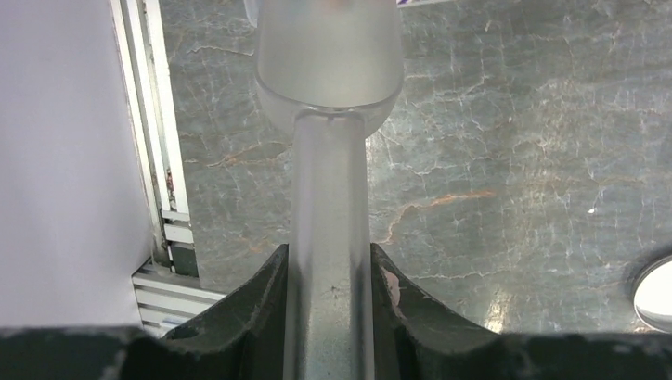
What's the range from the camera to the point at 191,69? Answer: approximately 34.7 centimetres
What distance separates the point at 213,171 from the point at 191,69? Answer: approximately 9.6 centimetres
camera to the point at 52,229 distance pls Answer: approximately 35.9 centimetres
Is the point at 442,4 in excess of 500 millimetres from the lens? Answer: no
